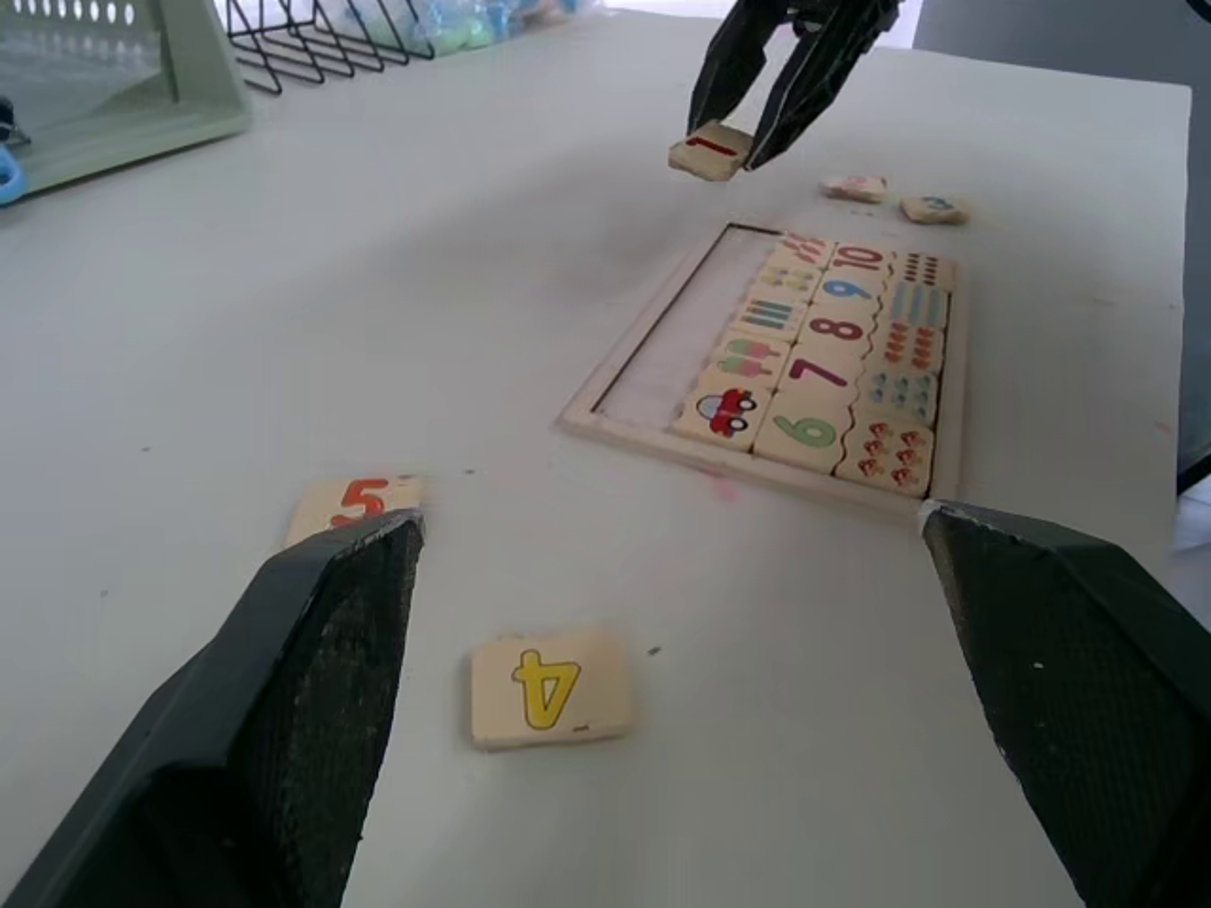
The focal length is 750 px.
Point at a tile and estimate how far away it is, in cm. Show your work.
Pixel: (557, 689)
Opposite edges: (472, 696), (626, 681)
Apparent span = √((626 − 472)² + (696 − 681)²) = 155 px
Physical span ≈ 3.5 cm
Depth = focal length × physical span / apparent span = 750 × 3.5 / 155 = 16.9 cm
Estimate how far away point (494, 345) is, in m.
0.287
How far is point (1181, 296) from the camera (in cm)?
34.3
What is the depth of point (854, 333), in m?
0.299
